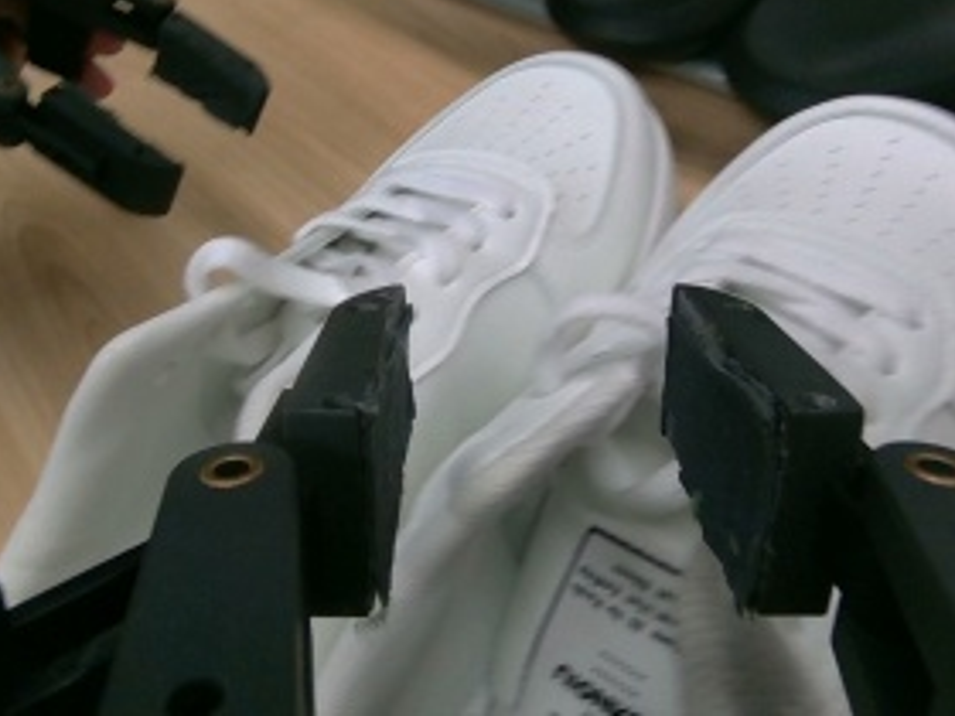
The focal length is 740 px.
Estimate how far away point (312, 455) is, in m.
0.072
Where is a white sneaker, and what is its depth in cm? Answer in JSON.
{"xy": [513, 213], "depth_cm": 19.5}
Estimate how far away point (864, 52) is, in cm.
24.3
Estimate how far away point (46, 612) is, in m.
0.061
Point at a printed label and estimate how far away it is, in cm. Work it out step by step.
Position in the image: (605, 649)
Opposite edges: (544, 622), (673, 622)
Span in pixels = 673 - 544 = 129 px
Real span ≈ 2.5 cm
Depth = focal length · real span / span in pixels = 740 · 2.5 / 129 = 14.3 cm
